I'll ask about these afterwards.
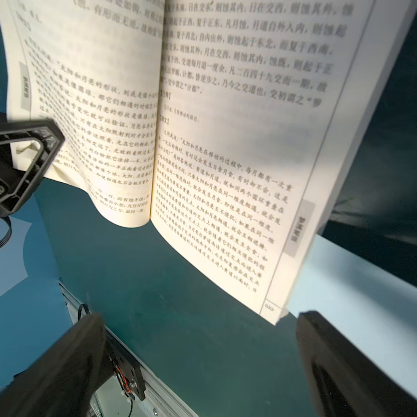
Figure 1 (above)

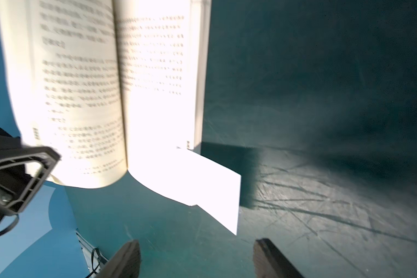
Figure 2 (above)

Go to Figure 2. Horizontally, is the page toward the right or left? left
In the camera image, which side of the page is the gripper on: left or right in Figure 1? left
